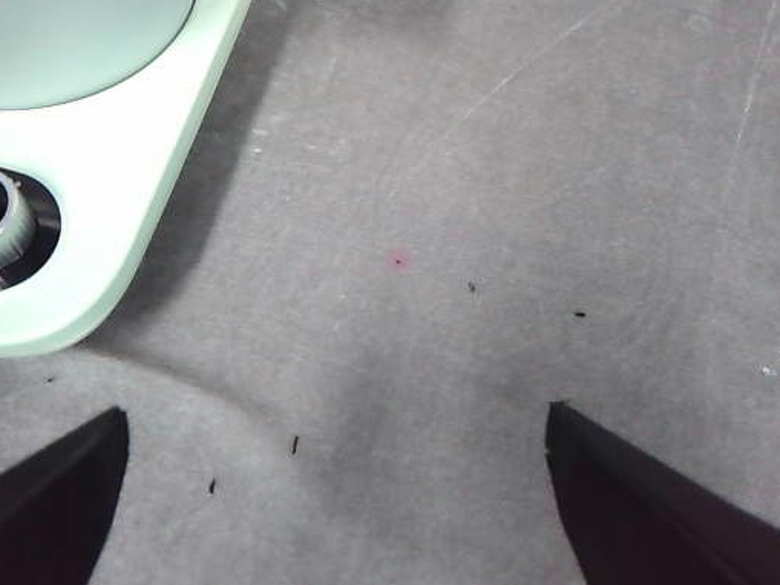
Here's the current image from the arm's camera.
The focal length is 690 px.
How would you describe where the steamer at (x=19, y=22) is, relative to the fingers, on all three gripper axes (millimeters)?
Answer: Left by 109mm, up by 63mm, forward by 147mm.
